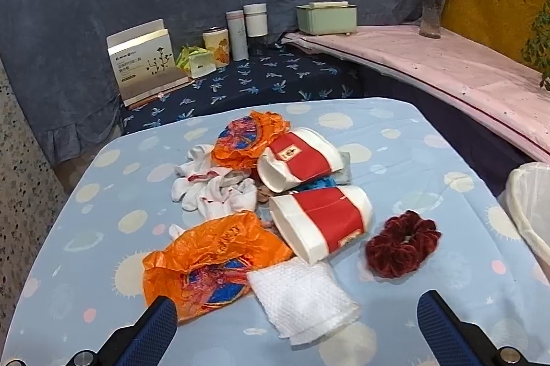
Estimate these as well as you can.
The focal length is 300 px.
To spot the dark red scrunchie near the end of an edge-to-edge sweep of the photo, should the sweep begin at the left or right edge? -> left
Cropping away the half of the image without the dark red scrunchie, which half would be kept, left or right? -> right
